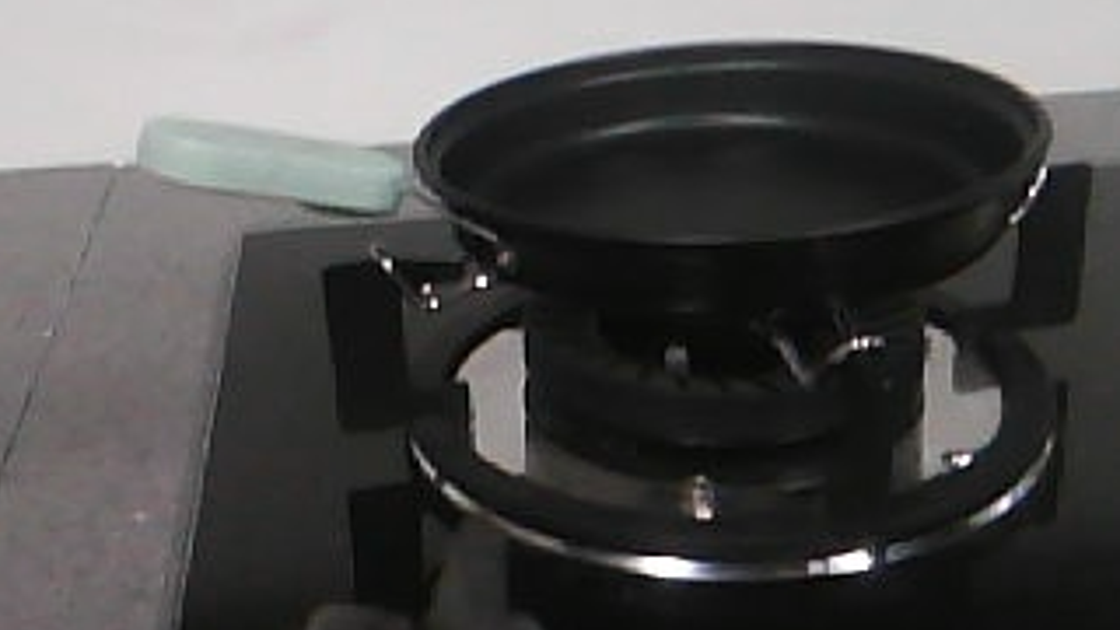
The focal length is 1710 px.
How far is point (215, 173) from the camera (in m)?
0.387
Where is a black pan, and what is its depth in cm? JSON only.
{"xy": [740, 176], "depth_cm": 51.0}
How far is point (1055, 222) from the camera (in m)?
0.491
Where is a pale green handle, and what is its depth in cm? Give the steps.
Location: (204, 155)
Edge pixels: (142, 143), (404, 187)
Size in pixels = √((404 - 142)² + (187 - 143)²) = 266 px
True size ≈ 6.3 cm
Distance = focal length × true size / size in pixels = 1710 × 6.3 / 266 = 40.5 cm
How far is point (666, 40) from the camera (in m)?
0.730
